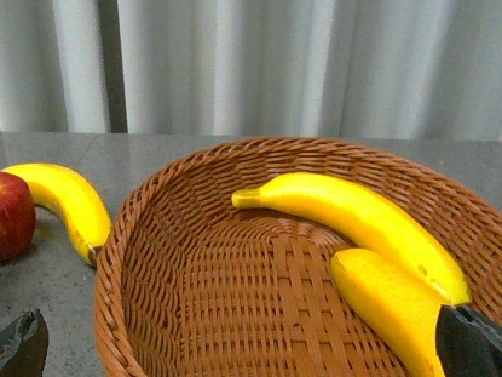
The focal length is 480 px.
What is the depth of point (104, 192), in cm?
49.3
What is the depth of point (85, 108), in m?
0.634
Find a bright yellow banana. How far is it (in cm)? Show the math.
Location: (347, 206)
Edge pixels: (268, 182), (460, 267)
Apparent span = √((460 - 268)² + (267 - 182)²) = 210 px
Real span ≈ 15.7 cm
Distance from the camera = focal length × real span / apparent span = 480 × 15.7 / 210 = 35.9 cm
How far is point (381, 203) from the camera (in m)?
0.365
